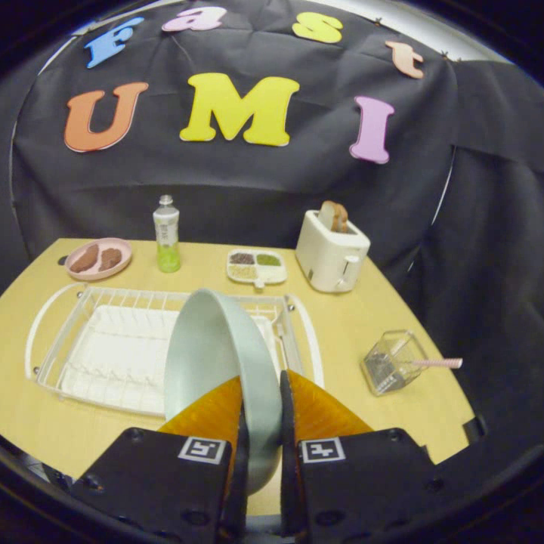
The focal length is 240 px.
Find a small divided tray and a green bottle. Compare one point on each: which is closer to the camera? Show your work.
Small divided tray: at (256, 267), depth ~ 67.6 cm
Green bottle: at (166, 236), depth ~ 55.9 cm
Compare the depths: 55.9 < 67.6
Answer: green bottle
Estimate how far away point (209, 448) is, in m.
0.06
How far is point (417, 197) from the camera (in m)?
0.84
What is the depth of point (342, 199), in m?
0.82
